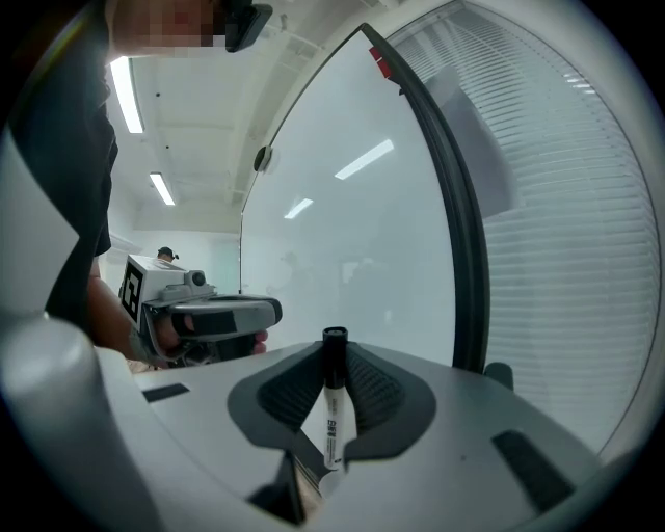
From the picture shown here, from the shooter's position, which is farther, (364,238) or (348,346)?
(364,238)

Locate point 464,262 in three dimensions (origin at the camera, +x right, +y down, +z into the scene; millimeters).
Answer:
(83, -2, 83)

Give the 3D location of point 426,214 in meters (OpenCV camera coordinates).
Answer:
(0.072, -0.040, 0.110)

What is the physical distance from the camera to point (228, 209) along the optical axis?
3822 mm

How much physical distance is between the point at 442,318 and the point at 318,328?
0.19 meters

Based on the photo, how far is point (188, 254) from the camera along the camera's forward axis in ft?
10.56

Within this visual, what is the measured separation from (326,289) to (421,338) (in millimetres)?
137

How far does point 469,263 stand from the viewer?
81 mm

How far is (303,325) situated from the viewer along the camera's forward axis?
0.917 ft

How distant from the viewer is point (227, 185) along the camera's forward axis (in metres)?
3.08

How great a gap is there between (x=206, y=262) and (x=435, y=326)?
4861 mm

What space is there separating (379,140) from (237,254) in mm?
4752

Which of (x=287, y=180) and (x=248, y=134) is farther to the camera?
(x=248, y=134)

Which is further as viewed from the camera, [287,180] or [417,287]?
[287,180]

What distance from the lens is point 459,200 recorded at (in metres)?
0.08

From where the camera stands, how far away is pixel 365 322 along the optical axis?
16.3 cm

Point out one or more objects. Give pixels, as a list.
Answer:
- whiteboard marker (333, 417)

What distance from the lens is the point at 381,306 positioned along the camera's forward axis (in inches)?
5.78
